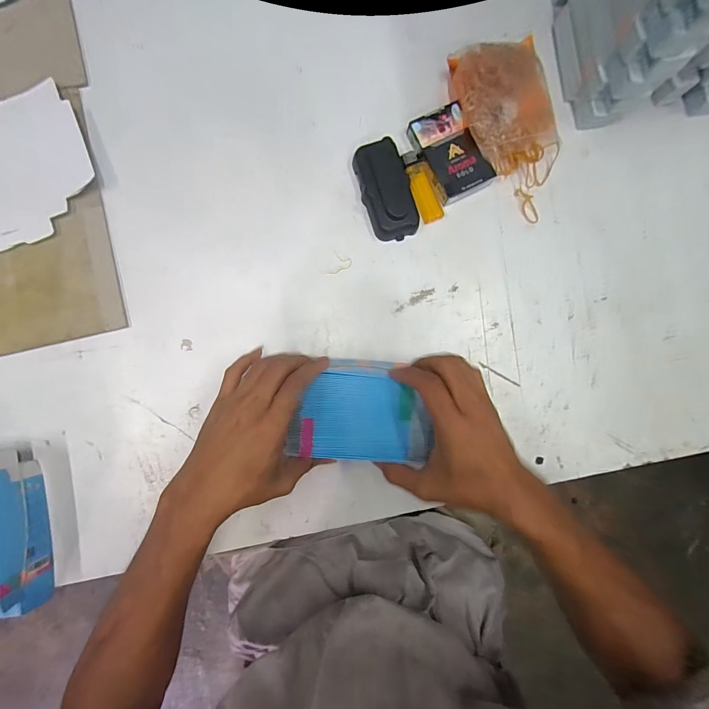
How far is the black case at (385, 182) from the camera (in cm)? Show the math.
Edges: (372, 142), (399, 241)
Real size ≈ 11.4 cm
Size in the image = sqrt((399 - 372)^2 + (241 - 142)^2) = 103 px
Focal length ≈ 340 px
Distance from the camera = focal length * real size / size in the image = 340 * 11.4 / 103 = 37.6 cm
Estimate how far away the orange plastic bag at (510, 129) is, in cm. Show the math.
Edges: (486, 43), (531, 223)
Real size ≈ 20.7 cm
Size in the image = sqrt((531 - 486)^2 + (223 - 43)^2) = 186 px
Distance from the camera = focal length * real size / size in the image = 340 * 20.7 / 186 = 37.8 cm
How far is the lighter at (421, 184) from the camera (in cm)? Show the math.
Edges: (411, 152), (435, 222)
Real size ≈ 8.4 cm
Size in the image = sqrt((435 - 411)^2 + (222 - 152)^2) = 74 px
Distance from the camera = focal length * real size / size in the image = 340 * 8.4 / 74 = 38.6 cm
